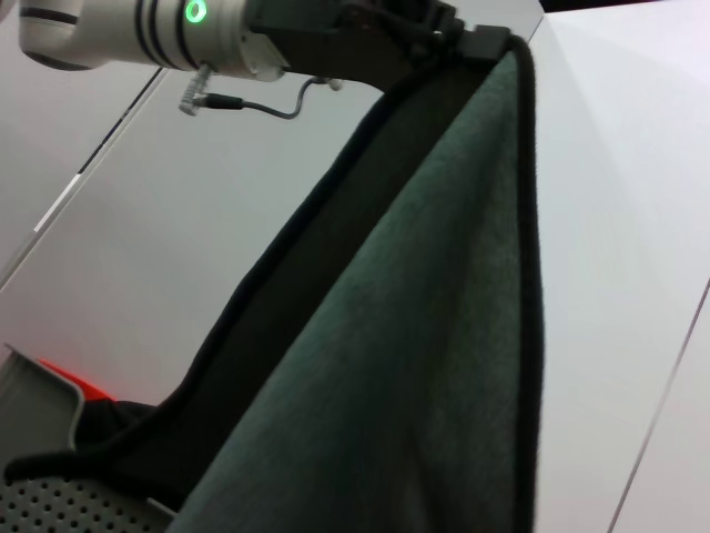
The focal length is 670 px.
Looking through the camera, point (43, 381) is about 45.0 centimeters away.
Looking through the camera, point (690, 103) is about 77.0 centimeters away.
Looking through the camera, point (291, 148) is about 75.3 centimeters away.
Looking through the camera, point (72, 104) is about 61.3 centimeters away.
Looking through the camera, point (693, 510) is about 55.2 centimeters away.
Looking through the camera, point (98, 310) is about 62.8 centimeters away.
